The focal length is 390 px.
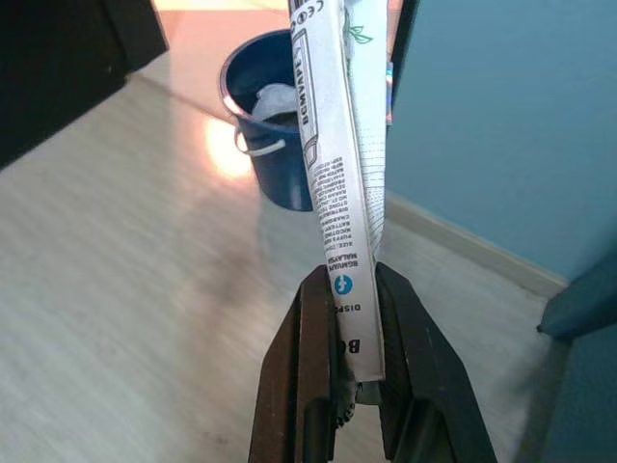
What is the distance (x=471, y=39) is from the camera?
1.621ft

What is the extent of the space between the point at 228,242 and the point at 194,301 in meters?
0.145

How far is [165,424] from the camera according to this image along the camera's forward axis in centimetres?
66.6

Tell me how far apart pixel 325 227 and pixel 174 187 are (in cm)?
90.0

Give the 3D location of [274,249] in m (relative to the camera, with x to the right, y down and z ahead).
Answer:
(-0.072, 0.048, 0.850)

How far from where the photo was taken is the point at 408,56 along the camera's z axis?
1.828ft

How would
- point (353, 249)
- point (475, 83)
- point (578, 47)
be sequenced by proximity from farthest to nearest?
point (475, 83) → point (578, 47) → point (353, 249)

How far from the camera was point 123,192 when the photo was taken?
3.018ft

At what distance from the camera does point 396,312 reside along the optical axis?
0.080 m

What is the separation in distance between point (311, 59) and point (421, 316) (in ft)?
0.205

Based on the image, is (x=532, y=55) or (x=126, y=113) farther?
(x=126, y=113)

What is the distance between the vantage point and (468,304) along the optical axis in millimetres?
784

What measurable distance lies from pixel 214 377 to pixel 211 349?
2.04 inches

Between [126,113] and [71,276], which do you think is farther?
[126,113]

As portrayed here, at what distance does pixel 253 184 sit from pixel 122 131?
1.265 ft

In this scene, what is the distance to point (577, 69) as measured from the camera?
459mm

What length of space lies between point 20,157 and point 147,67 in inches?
16.58

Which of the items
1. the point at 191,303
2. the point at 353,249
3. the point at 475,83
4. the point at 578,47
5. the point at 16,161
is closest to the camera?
the point at 353,249

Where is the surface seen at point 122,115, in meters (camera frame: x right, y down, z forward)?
(-0.490, -0.297, 1.044)

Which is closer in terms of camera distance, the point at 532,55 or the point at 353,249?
the point at 353,249

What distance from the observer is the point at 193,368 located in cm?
71.4

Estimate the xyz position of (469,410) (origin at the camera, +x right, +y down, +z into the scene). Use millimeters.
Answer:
(27, 30, 65)

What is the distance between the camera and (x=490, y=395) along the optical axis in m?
0.694
